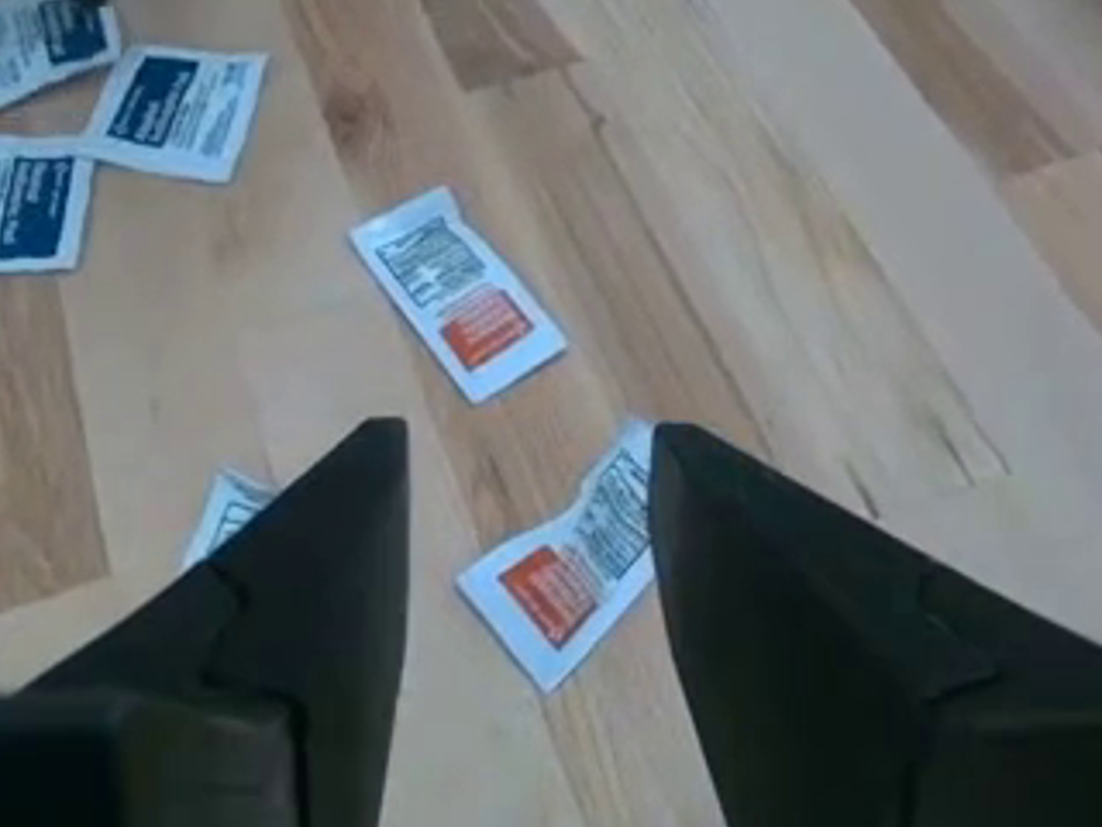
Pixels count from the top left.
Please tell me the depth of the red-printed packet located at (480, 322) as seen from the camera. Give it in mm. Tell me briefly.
The red-printed packet located at (480, 322) is at a depth of 302 mm.
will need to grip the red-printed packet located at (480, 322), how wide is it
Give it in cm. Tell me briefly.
Edge to edge, the red-printed packet located at (480, 322) spans 3.1 cm.
